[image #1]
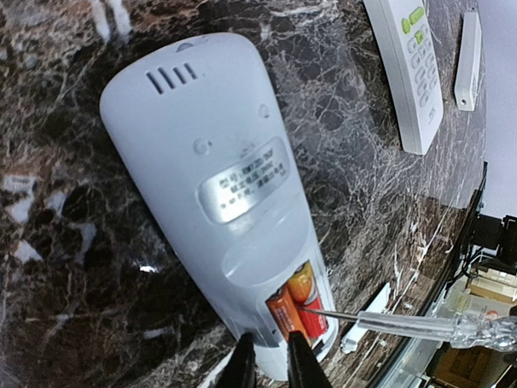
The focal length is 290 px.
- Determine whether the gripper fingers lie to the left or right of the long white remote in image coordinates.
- left
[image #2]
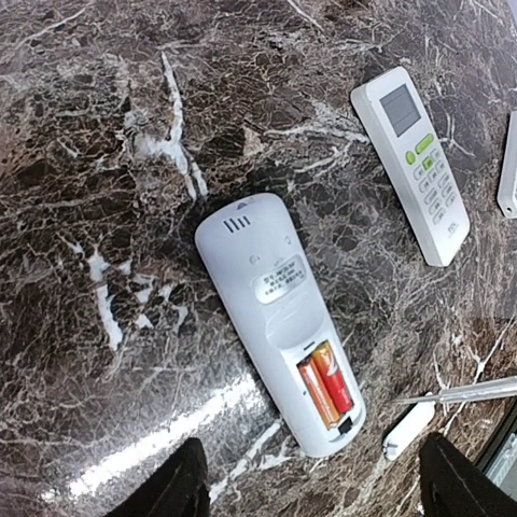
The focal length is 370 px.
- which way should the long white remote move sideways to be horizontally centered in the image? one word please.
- left
